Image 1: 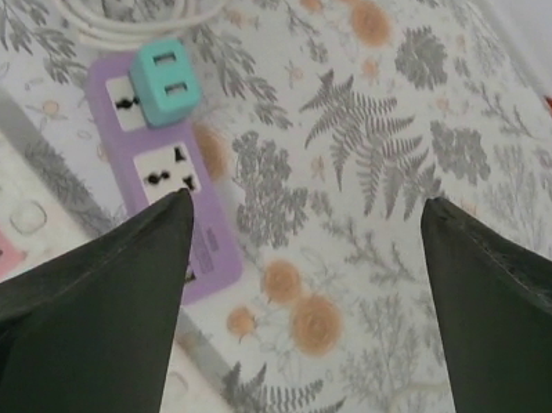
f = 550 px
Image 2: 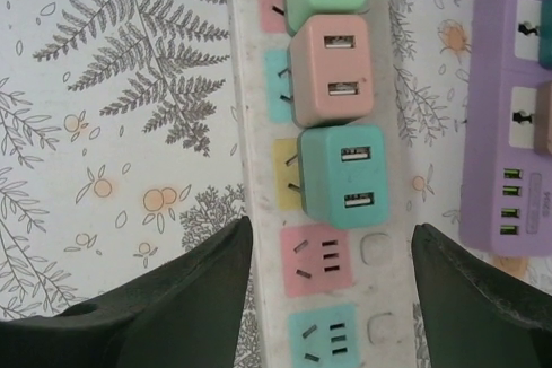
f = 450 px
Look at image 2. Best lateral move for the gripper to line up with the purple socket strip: right.
